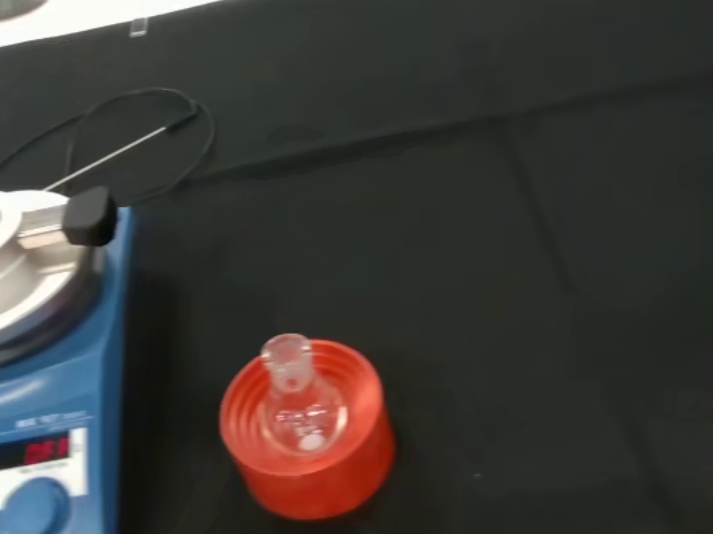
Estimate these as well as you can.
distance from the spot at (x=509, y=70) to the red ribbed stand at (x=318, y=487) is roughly 46.1 centimeters
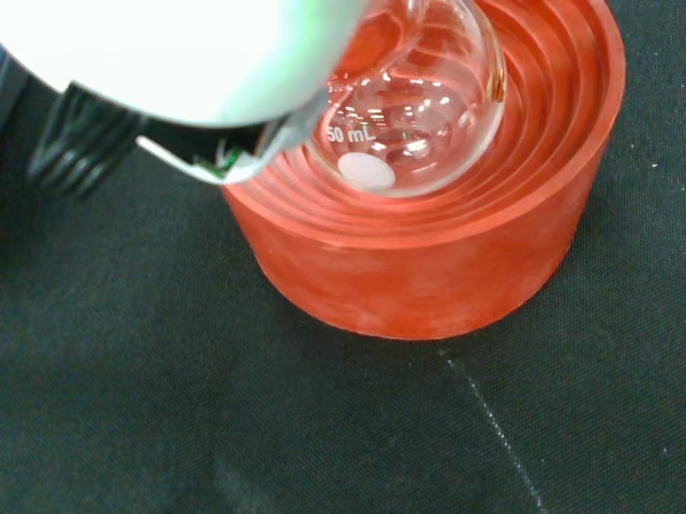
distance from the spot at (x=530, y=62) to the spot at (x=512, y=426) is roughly 8.5 centimeters
